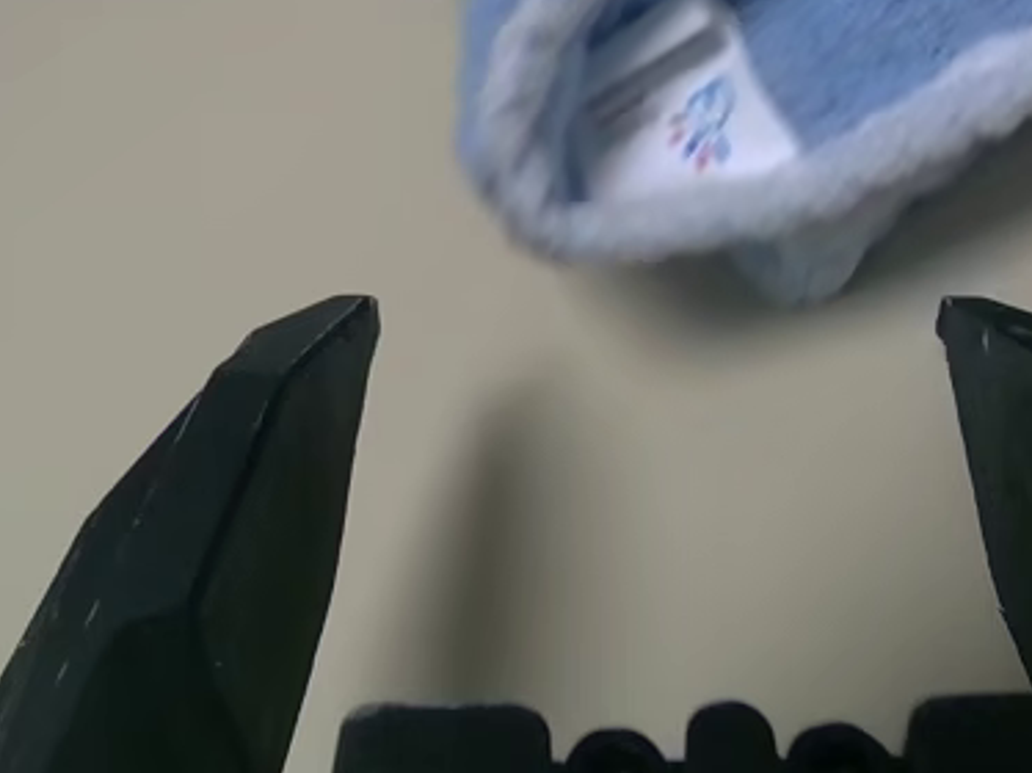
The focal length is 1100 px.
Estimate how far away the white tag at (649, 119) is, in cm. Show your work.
True size ~ 2.4 cm
Endpoints: (578, 154), (752, 69)
Size in the image = sqrt((752 - 578)**2 + (154 - 69)**2) = 194 px
Depth = focal length * true size / size in the image = 1100 * 2.4 / 194 = 13.6 cm
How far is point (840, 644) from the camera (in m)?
0.138
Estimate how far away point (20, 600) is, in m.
0.180
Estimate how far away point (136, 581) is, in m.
0.078
